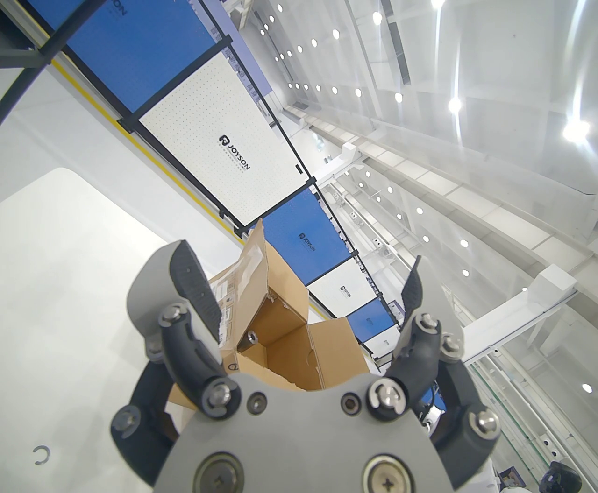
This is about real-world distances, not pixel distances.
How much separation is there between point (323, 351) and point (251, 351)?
0.203m

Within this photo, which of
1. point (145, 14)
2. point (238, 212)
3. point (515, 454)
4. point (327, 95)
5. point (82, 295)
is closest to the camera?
point (82, 295)

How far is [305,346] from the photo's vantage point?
0.612 m

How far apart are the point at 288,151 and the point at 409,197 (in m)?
6.262

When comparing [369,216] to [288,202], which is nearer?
[288,202]

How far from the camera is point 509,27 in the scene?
3136mm

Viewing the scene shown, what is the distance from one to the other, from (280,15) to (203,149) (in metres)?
7.829

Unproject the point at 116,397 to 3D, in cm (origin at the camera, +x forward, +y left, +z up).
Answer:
(29.1, 26.6, -21.3)

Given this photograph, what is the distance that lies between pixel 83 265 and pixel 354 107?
9.093m

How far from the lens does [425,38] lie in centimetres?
445.1

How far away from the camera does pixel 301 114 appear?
8166 millimetres

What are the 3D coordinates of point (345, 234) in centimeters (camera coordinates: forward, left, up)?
(336.7, -59.5, 17.7)

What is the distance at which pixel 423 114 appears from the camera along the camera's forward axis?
5904 mm

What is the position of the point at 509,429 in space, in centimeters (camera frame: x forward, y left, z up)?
(538.5, -557.1, -501.9)

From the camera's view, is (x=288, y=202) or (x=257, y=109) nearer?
(x=257, y=109)

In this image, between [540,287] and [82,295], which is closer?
[82,295]

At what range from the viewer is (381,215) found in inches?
327.69

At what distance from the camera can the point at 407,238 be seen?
7.780m

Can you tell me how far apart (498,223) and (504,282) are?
68.47 inches

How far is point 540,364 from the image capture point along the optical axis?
19.618 ft

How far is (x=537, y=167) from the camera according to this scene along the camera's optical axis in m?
4.312

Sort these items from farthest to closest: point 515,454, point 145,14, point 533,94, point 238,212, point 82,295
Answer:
point 515,454, point 533,94, point 238,212, point 145,14, point 82,295

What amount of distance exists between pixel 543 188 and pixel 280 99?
8.408 m
